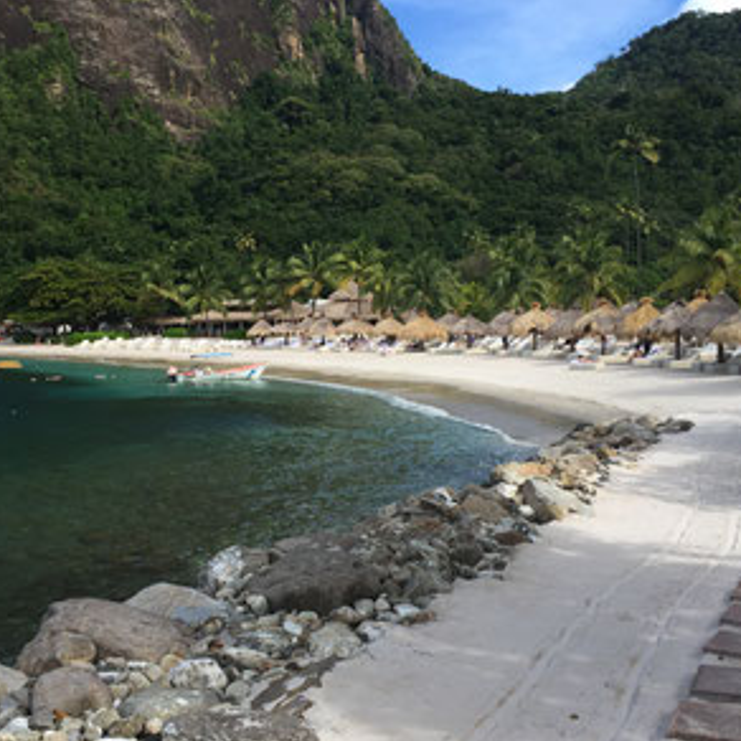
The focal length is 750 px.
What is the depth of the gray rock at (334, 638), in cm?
549.6
